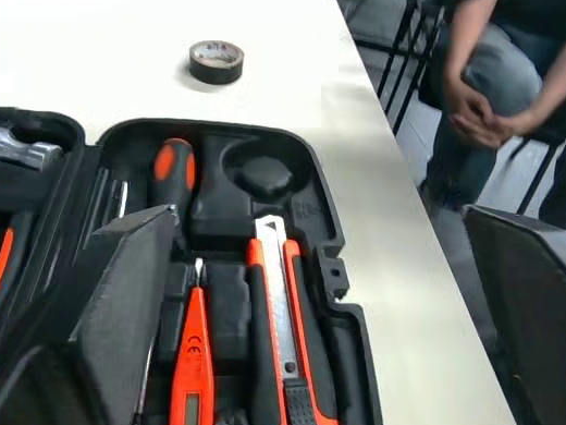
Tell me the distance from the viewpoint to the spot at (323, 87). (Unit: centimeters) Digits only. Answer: 39.2
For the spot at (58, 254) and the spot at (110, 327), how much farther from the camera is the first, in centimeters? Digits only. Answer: 13.2
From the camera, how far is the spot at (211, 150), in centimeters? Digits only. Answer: 27.5
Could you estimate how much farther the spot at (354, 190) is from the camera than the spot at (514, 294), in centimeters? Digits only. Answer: 22.0
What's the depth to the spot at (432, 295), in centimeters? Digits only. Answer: 25.2
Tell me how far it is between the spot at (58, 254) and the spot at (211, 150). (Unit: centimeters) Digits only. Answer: 11.3
